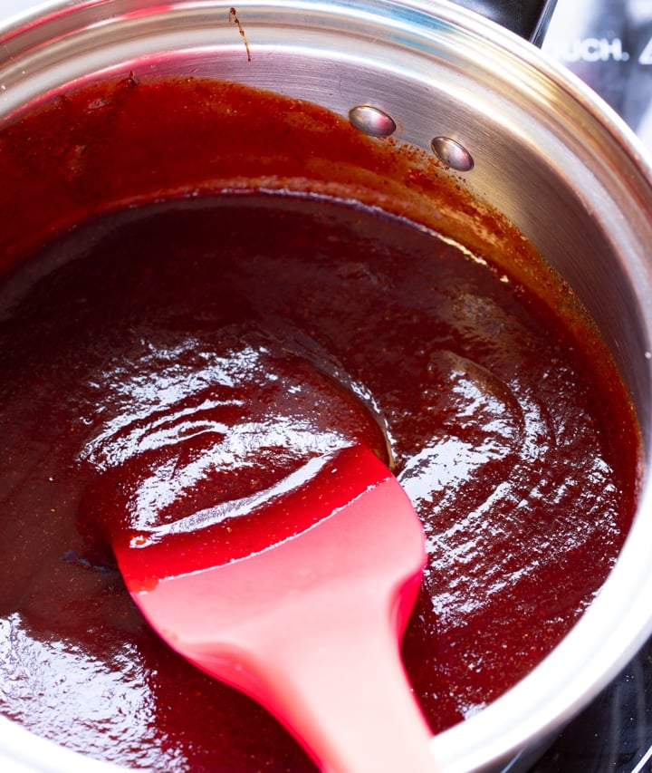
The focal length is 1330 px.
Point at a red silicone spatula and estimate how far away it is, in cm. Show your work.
Position in the image: (304, 613)
Opposite edges: (228, 531), (435, 768)
Span in pixels = √((435 − 228)² + (768 − 531)²) = 315 px
True span ≈ 6.2 cm
Distance = focal length × true span / span in pixels = 1330 × 6.2 / 315 = 26.2 cm
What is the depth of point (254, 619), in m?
0.262
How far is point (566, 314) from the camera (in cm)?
31.5
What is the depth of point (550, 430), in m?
0.299
